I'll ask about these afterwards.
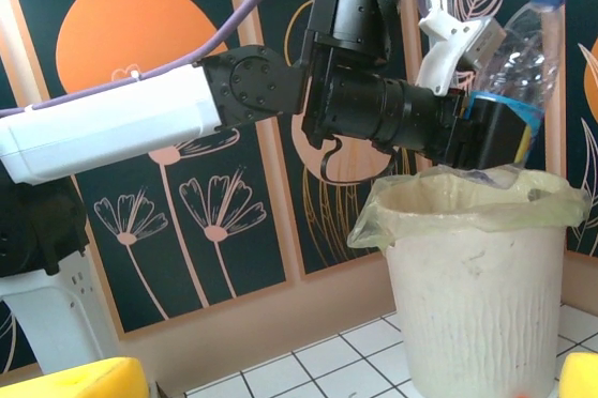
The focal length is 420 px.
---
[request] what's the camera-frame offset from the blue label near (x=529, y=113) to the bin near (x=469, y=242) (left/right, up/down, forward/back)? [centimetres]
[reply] left by 1.8, down by 11.8, forward by 11.6
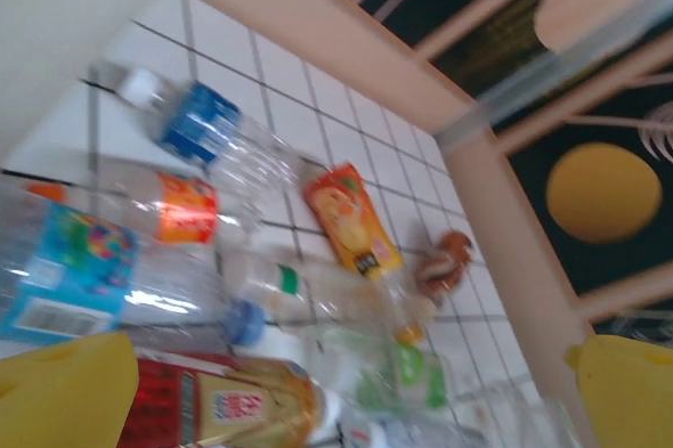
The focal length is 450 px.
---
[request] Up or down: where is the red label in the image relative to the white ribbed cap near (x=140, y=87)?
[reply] down
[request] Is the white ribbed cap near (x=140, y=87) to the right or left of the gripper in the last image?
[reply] left
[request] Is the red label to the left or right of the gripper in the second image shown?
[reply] left
